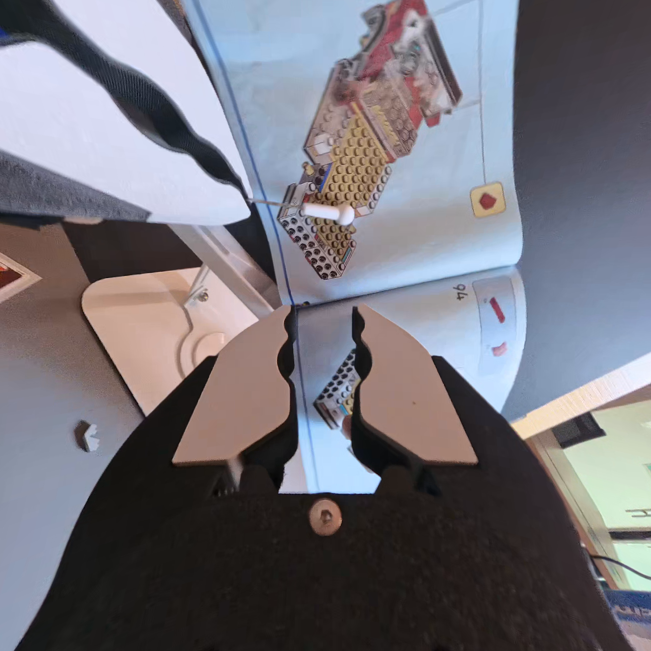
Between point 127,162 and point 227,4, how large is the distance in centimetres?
9.7

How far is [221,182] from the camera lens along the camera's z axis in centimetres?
10.9

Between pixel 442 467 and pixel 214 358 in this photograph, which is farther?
pixel 214 358

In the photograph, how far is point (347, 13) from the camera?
11.7cm

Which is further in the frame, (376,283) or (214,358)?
(376,283)

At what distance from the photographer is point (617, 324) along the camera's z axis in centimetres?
14.6

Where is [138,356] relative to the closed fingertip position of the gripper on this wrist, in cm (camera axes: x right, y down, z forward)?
(-16.2, 3.5, 9.3)

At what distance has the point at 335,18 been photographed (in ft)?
0.385

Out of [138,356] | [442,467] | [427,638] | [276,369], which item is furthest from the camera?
[138,356]

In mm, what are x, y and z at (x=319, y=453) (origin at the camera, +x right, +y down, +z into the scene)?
(-3, 73, 156)

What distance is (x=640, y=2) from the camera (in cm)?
10.6

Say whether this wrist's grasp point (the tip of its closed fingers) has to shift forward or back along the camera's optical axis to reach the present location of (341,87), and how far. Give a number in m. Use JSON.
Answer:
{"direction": "back", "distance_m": 0.020}

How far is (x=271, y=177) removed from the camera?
0.135m

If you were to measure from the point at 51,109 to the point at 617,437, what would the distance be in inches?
192.29

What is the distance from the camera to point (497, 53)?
117 mm

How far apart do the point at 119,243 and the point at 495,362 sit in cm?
34.0

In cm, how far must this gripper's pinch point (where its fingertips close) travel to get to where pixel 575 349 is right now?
14.0

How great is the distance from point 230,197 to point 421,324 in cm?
10.7

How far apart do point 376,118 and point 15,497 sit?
0.941ft

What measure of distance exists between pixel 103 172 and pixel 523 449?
129 millimetres

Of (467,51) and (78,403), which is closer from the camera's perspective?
(467,51)

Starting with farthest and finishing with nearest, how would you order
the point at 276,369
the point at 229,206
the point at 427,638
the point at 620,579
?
the point at 620,579
the point at 229,206
the point at 276,369
the point at 427,638

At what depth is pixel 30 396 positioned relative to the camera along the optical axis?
7.22 inches

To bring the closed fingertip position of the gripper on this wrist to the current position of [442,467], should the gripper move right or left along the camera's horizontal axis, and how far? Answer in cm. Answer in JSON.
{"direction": "right", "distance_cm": 2.7}

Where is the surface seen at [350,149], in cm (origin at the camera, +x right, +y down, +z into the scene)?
(1.2, -8.4, 13.0)

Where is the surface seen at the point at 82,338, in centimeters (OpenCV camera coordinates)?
(-19.4, 1.0, 21.7)

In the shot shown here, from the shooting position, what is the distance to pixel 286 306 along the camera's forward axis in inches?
4.81
